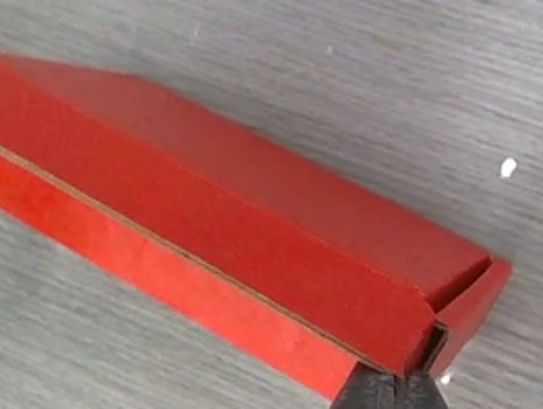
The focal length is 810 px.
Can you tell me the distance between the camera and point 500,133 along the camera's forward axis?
219 millimetres

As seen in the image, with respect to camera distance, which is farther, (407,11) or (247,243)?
(407,11)

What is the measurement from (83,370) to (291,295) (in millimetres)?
142

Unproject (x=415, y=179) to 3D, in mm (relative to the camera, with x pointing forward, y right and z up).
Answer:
(228, 41, 7)

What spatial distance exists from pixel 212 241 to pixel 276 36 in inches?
4.14

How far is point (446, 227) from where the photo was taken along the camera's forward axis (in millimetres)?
224

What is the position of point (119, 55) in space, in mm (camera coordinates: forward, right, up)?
(264, -45, 45)

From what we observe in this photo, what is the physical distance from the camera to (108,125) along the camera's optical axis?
174 millimetres

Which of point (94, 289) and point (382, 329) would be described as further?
point (94, 289)

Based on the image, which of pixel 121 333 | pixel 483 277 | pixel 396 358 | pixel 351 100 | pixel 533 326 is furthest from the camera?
pixel 121 333

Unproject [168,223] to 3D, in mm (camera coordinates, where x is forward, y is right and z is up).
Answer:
(157, -18, -4)

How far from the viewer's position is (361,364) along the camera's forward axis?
14.1 cm

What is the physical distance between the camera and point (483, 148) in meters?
0.220

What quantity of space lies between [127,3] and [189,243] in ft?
0.430

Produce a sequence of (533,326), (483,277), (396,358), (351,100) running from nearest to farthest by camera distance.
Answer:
(396,358) < (483,277) < (533,326) < (351,100)

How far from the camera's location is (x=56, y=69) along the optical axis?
0.208m

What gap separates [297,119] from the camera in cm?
24.1

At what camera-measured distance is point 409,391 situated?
0.124 metres

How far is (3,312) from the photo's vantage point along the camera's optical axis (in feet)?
0.924

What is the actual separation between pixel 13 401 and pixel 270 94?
0.134m

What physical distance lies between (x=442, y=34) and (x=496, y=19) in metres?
0.015

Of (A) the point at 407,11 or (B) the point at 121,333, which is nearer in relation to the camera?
(A) the point at 407,11
